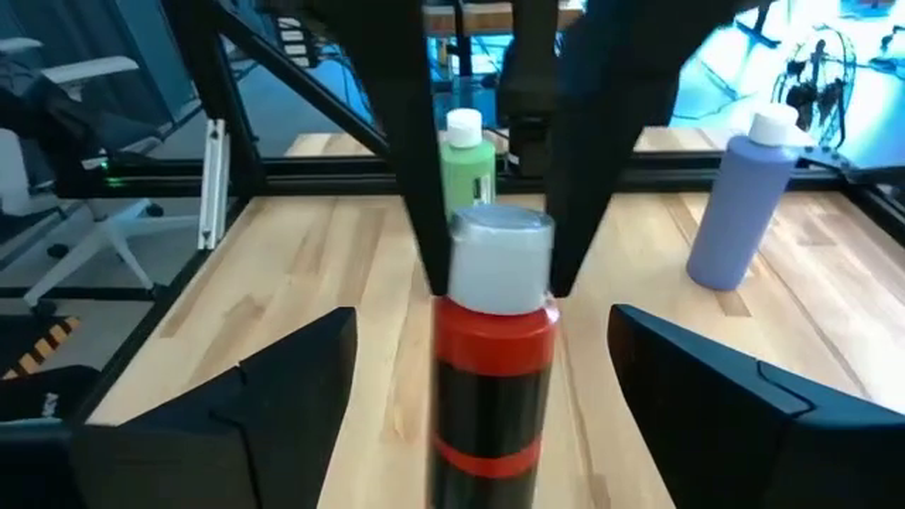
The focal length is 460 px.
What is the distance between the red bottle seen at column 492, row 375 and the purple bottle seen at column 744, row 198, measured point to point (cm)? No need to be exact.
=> Approximately 35cm.
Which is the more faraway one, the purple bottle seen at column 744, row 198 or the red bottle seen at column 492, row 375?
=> It's the purple bottle.
